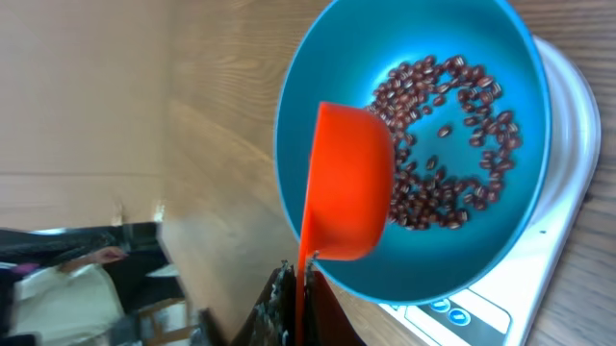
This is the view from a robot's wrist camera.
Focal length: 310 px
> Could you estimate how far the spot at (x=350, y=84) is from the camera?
I'd estimate 23 centimeters.
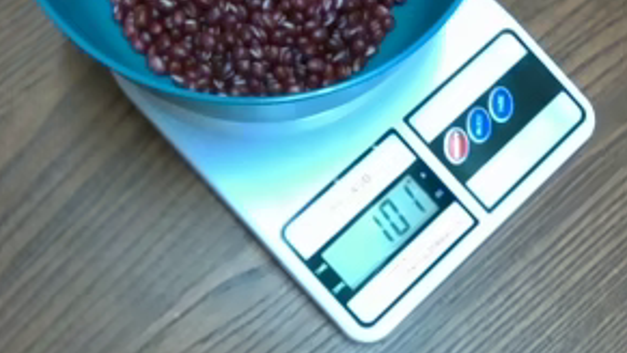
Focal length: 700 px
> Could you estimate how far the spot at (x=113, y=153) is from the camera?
I'd estimate 32 centimeters.
